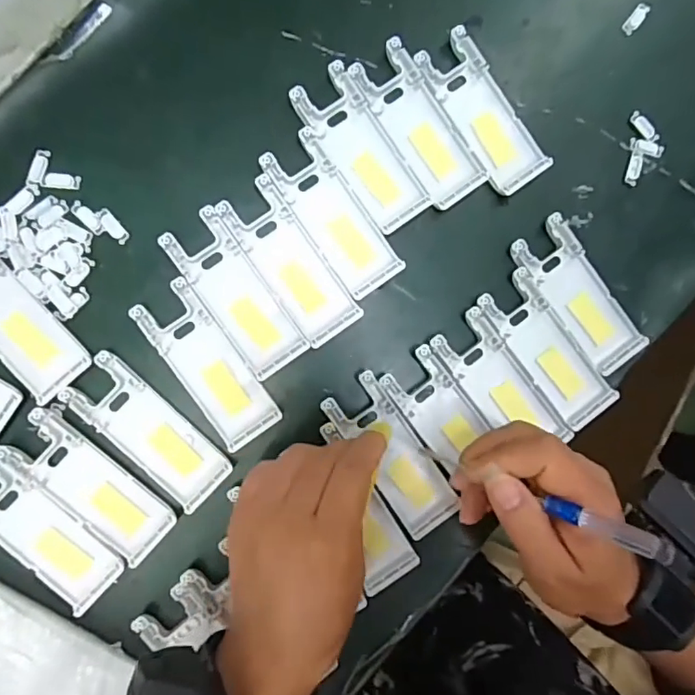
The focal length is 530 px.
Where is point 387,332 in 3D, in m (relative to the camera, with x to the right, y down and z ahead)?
(0.026, -0.010, 0.349)

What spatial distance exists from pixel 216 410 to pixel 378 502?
0.12 m

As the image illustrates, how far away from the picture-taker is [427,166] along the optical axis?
34.2cm

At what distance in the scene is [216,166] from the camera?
333mm

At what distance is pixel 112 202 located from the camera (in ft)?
1.06

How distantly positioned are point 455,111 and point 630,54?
0.431 feet

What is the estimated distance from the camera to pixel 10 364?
31.2 cm

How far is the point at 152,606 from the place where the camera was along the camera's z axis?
0.33 meters

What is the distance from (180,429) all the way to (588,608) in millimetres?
248

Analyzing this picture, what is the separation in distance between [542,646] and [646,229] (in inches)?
18.96

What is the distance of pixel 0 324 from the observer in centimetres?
31.4

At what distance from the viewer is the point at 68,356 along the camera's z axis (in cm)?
31.6

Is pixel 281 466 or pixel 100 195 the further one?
pixel 100 195

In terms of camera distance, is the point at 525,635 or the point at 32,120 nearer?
the point at 32,120

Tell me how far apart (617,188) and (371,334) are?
0.19m

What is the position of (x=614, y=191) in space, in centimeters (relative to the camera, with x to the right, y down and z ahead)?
(18.0, -10.5, 35.8)

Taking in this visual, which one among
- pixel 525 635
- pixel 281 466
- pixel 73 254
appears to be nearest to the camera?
pixel 281 466

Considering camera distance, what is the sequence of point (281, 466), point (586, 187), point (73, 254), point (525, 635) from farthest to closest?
point (525, 635)
point (586, 187)
point (73, 254)
point (281, 466)

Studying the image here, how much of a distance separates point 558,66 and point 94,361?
35.1 cm

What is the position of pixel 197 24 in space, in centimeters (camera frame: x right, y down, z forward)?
(-9.3, -19.9, 32.8)

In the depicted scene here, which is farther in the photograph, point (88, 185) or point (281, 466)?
point (88, 185)

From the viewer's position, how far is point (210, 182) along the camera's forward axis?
33.2 centimetres

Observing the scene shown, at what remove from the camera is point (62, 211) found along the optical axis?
31.9 centimetres
